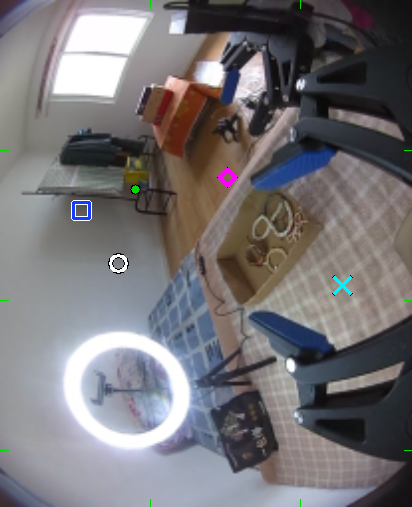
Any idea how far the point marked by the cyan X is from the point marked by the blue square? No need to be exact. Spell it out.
Two hundred thirty-six centimetres.

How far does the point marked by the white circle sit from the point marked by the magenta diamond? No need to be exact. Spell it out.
One hundred twenty-nine centimetres.

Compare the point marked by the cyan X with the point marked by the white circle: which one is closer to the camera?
The point marked by the cyan X.

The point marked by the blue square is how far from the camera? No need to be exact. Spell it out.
One hundred ninety-one centimetres.

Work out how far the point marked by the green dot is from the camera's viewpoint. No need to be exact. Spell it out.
One hundred ninety-nine centimetres.

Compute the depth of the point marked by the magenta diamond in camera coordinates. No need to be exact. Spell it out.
One hundred fifteen centimetres.

